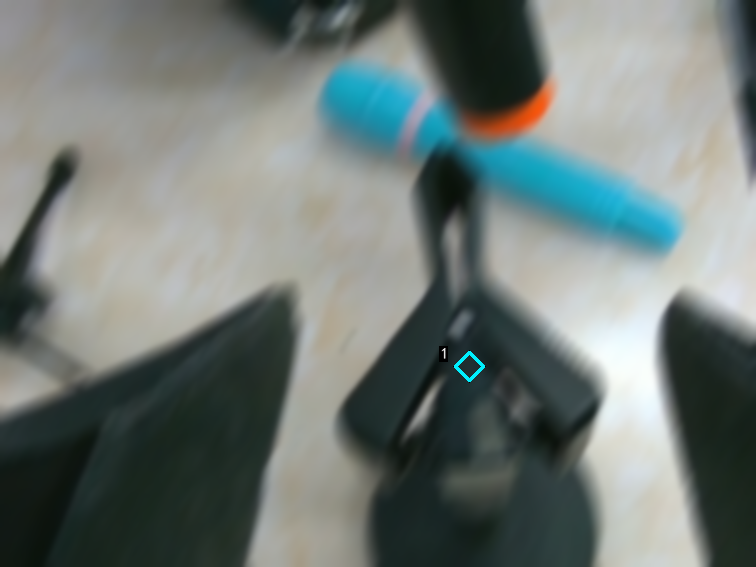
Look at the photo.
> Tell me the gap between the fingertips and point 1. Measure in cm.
1.6
